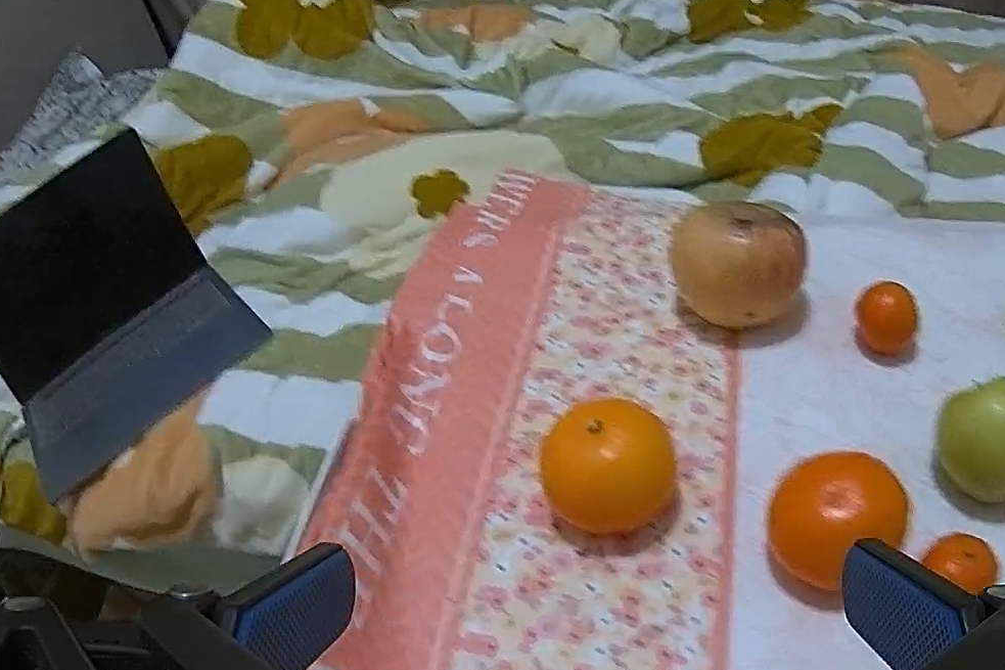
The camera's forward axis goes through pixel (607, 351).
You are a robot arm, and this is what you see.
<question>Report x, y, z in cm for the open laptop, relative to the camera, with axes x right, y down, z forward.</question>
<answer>(-58.7, -6.5, 75.8)</answer>
